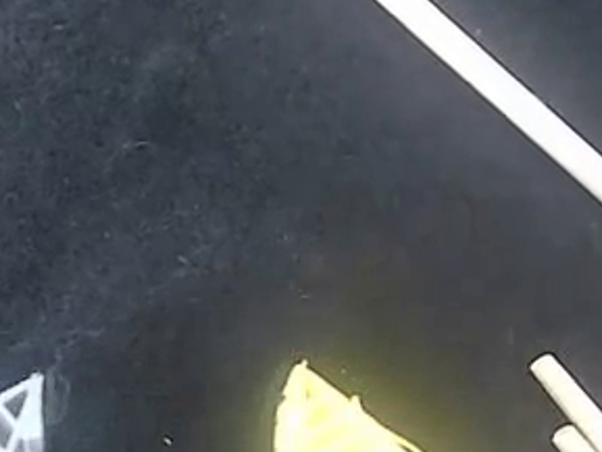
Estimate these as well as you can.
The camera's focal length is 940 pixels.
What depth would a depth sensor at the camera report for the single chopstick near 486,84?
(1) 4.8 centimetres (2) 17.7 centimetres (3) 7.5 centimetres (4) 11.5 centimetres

(2)

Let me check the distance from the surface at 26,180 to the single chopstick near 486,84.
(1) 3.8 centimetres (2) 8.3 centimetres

(2)

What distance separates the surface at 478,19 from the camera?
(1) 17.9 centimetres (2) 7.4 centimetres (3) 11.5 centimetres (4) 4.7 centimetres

(1)

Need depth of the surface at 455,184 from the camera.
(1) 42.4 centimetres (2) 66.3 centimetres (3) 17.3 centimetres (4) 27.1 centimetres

(3)

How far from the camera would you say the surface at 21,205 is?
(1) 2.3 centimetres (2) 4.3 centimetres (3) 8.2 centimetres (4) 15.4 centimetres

(4)

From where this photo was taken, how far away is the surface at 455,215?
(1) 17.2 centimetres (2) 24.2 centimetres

(1)

